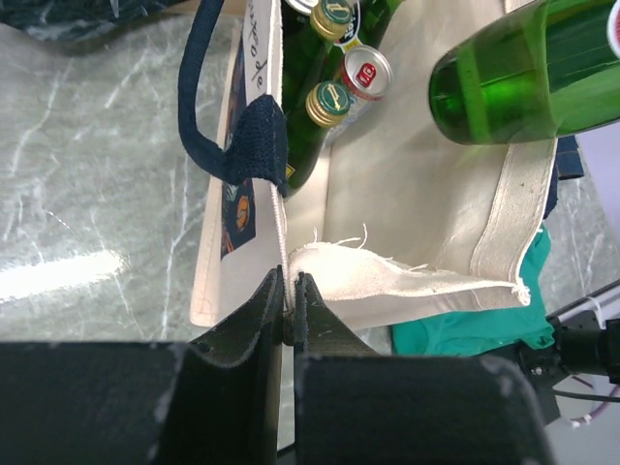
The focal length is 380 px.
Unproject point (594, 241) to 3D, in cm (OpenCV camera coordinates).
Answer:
(51.3, 1.2, 67.4)

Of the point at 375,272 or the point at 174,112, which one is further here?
the point at 174,112

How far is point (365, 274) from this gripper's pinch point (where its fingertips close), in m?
0.03

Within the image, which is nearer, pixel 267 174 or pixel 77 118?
pixel 267 174

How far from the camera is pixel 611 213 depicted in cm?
72.0

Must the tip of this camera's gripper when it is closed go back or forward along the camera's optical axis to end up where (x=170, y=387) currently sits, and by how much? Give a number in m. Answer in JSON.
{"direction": "back", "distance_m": 0.115}

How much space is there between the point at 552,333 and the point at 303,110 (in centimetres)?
52.4

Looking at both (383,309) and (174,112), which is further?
(174,112)

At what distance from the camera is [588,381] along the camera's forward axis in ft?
1.91

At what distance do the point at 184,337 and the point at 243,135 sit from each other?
277 mm

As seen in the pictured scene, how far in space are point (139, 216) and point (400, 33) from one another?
29.9cm

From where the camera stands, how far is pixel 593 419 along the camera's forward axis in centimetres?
56.3

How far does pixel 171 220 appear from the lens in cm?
37.1

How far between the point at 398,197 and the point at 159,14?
33.3 cm

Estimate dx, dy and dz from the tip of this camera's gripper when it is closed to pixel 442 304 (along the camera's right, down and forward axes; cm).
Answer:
(6.9, 1.5, 3.0)

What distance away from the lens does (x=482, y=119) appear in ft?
0.62

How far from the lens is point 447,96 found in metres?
0.20

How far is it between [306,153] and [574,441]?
58.2 cm

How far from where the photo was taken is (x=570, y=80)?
15.6 cm

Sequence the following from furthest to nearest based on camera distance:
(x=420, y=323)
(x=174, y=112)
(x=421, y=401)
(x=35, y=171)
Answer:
1. (x=420, y=323)
2. (x=174, y=112)
3. (x=35, y=171)
4. (x=421, y=401)

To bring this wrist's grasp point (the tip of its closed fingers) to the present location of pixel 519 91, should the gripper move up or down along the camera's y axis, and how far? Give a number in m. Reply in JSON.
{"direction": "up", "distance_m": 0.083}

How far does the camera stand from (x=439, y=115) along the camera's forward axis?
21.1 centimetres

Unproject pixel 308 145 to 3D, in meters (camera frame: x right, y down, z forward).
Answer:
(0.000, -0.067, 0.286)

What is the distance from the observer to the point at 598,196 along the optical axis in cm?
70.9

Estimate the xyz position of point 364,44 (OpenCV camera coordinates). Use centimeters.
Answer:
(5.4, -18.3, 36.1)

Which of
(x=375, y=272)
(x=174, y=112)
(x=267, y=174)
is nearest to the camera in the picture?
(x=267, y=174)

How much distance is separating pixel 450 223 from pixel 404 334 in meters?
0.24
